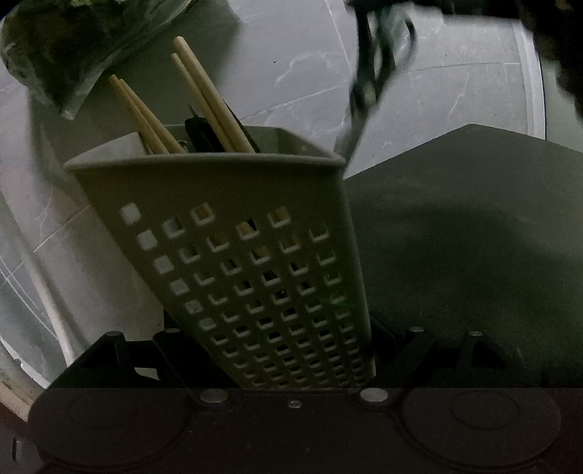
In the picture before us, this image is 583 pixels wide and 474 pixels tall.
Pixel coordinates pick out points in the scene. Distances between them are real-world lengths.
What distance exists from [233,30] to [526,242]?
1.368 feet

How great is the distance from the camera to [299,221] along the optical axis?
0.269 feet

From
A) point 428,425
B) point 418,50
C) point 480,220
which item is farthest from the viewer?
point 418,50

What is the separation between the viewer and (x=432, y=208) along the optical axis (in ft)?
0.951

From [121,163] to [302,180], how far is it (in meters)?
0.051

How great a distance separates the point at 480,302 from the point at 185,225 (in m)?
0.205

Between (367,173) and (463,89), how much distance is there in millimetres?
354

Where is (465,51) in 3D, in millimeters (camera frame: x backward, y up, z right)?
(-409, 456, 389)

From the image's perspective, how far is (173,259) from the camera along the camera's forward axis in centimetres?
8.0

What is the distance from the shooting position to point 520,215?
0.745 feet

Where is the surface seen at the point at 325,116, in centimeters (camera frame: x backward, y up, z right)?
(-36.5, 19.5, 4.4)

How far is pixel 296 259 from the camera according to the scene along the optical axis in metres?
0.089

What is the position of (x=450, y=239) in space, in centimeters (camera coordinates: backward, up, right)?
(-23.9, 1.0, 15.3)

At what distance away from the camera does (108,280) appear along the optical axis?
0.324 metres

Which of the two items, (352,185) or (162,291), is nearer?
(162,291)

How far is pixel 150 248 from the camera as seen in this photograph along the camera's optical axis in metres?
0.076

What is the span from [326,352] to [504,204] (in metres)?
0.287

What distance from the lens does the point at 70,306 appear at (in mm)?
308

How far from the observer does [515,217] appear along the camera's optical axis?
8.97 inches

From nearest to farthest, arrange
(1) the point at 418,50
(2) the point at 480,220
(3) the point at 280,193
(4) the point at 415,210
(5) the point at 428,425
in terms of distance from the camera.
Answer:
(5) the point at 428,425 < (3) the point at 280,193 < (2) the point at 480,220 < (4) the point at 415,210 < (1) the point at 418,50

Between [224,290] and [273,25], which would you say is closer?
[224,290]

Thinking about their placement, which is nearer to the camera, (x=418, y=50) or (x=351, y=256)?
(x=351, y=256)

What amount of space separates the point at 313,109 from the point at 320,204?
1.090ft
